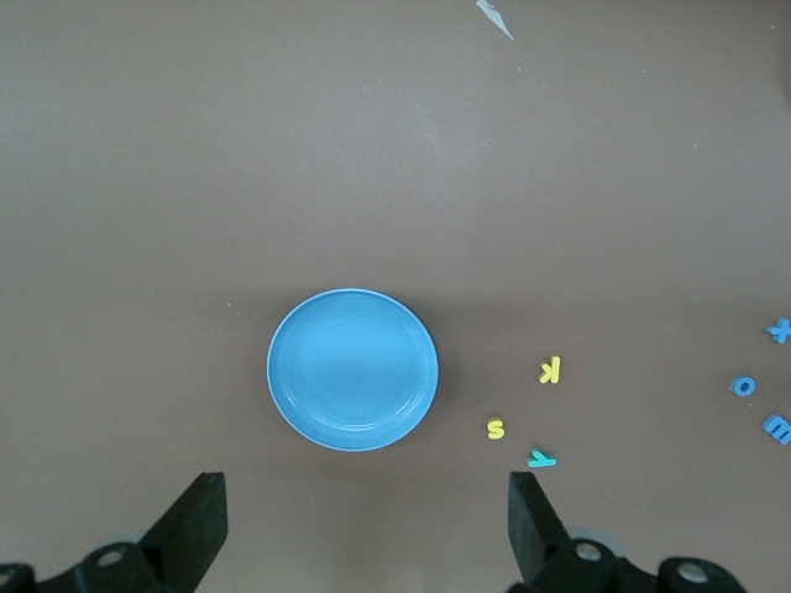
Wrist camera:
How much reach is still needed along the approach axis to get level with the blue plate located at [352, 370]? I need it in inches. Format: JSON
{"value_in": 16.0}

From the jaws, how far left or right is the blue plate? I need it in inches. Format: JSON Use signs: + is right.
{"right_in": -1.8}

